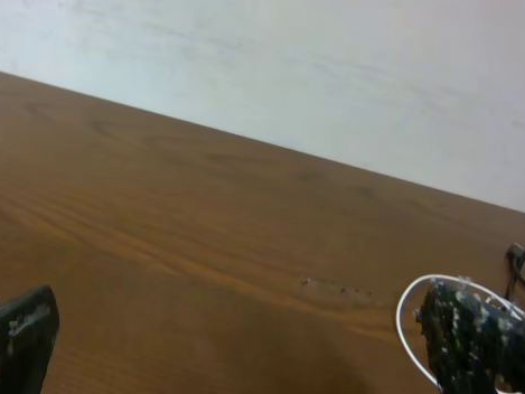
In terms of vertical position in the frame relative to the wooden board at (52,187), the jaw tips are further down.
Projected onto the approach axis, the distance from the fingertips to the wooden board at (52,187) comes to 296 millimetres.
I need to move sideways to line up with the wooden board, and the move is 203 millimetres left.
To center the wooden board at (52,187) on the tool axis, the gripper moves 203 millimetres left and 93 millimetres down.
